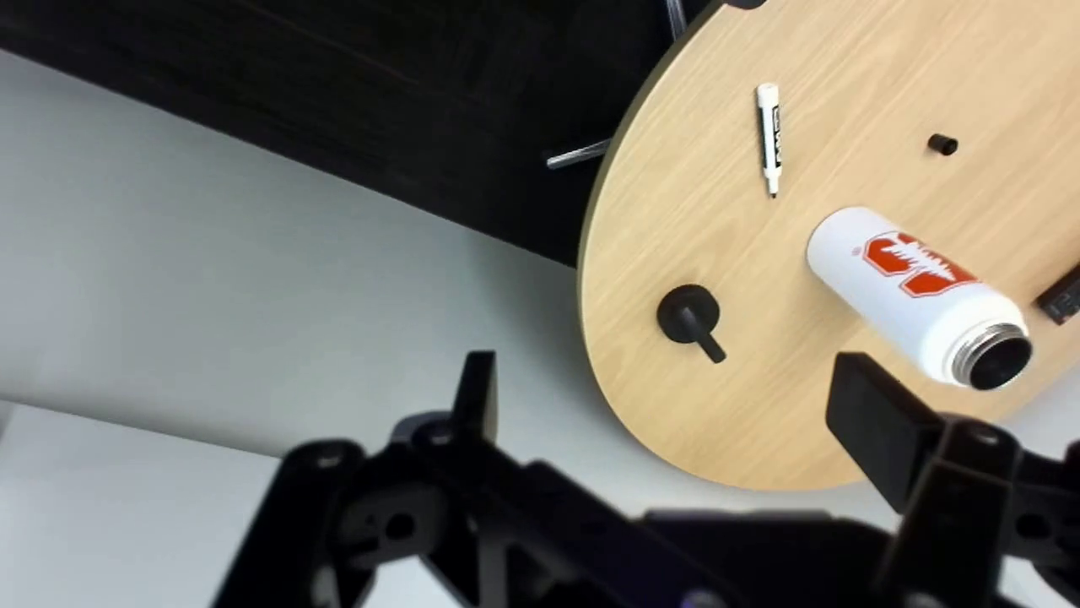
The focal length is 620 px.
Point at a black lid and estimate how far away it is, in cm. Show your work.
Position in the image: (688, 314)
Endpoints: (662, 329), (718, 321)
Size in pixels = √((718 − 662)² + (329 − 321)²) = 57 px
Real size ≈ 6.3 cm
Depth = focal length × real size ÷ size in pixels = 620 × 6.3 ÷ 57 = 68.5 cm
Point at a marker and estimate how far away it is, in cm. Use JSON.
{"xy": [769, 139], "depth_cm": 60.6}
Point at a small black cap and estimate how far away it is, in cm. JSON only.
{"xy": [942, 143], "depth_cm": 63.7}
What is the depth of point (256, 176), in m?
1.053
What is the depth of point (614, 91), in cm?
128.7
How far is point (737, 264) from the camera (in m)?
0.691
